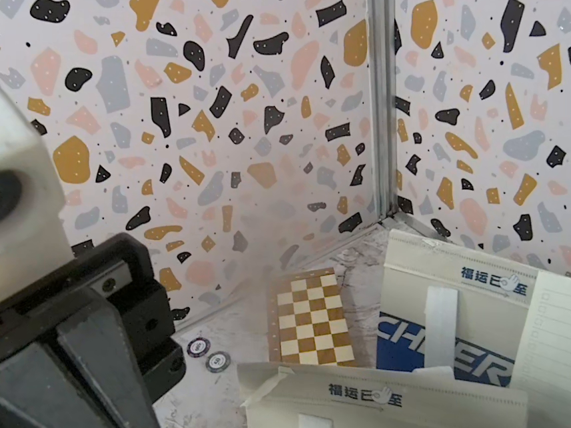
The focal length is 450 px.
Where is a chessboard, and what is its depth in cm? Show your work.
Position in the image: (310, 337)
Opposite edges: (268, 328), (344, 316)
Size in pixels = √((344 - 268)² + (328 - 316)²) = 77 px
True size ≈ 11.8 cm
Distance from the camera = focal length × true size / size in pixels = 450 × 11.8 / 77 = 69.0 cm
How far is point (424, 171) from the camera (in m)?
0.81
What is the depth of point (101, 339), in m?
0.14
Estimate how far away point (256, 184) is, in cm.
81.3
